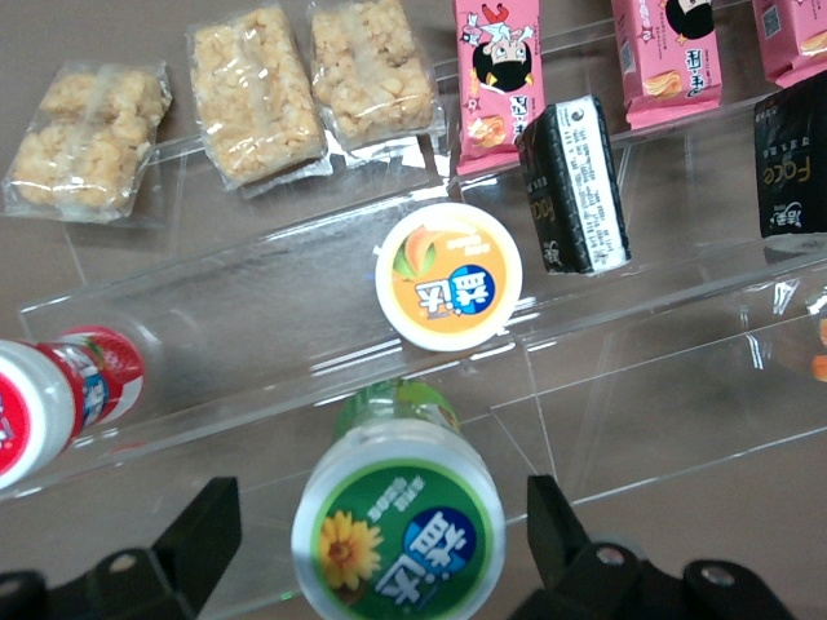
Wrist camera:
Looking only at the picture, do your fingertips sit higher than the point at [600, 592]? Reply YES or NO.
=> YES.
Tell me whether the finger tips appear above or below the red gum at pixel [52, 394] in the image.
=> In the image, the finger tips are below the red gum at pixel [52, 394].
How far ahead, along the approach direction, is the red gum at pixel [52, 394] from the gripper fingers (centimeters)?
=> 3.0 centimeters in the pointing direction.
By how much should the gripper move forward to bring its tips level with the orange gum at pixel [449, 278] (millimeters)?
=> 35 millimeters or so.
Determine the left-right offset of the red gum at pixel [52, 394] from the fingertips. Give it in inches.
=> About 5.0 inches left, I think.
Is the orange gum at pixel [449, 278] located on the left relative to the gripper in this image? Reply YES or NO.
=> NO
